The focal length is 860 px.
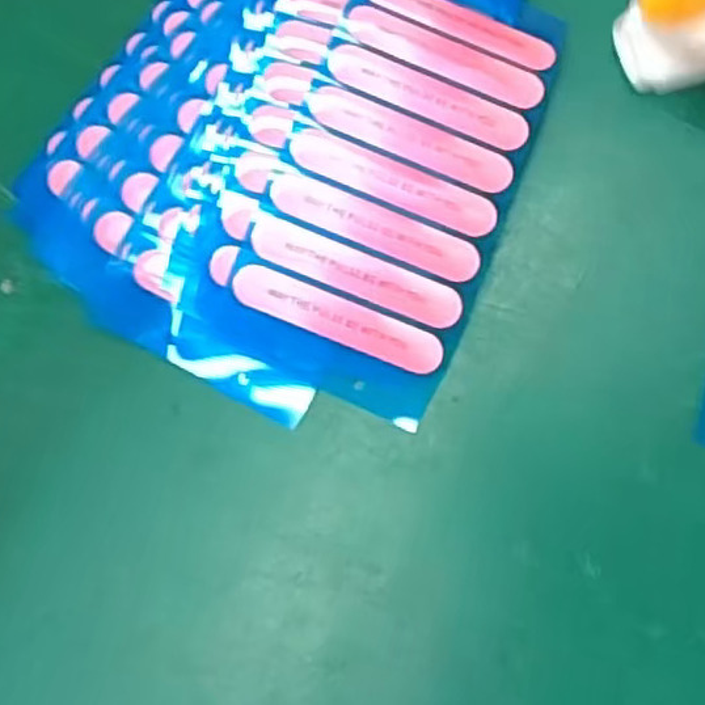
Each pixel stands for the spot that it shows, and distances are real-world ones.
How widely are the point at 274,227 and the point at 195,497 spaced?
6.8 centimetres

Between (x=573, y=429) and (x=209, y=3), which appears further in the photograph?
(x=209, y=3)

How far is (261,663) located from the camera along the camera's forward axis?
203 mm

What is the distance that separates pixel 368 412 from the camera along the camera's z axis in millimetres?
213

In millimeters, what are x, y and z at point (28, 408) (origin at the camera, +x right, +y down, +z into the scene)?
(-80, 13, 223)

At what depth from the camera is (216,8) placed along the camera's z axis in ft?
0.75

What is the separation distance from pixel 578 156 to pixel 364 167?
0.190 feet

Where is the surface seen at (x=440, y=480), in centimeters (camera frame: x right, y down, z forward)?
(2.1, 3.0, 20.7)

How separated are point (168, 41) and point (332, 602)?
0.15 meters

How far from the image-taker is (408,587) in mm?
203

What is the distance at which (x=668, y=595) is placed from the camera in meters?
0.20

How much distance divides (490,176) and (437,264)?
26 mm

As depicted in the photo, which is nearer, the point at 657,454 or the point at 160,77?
the point at 657,454

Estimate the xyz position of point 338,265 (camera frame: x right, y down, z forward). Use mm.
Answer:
(-3, -21, 204)

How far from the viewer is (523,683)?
0.19 metres

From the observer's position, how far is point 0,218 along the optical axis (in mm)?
236

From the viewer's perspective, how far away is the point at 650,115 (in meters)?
0.22

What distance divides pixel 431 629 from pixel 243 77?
5.49 inches

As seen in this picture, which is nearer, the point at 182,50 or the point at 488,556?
the point at 488,556

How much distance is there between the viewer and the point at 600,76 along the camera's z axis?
0.718 feet

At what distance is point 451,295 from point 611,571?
2.84 inches
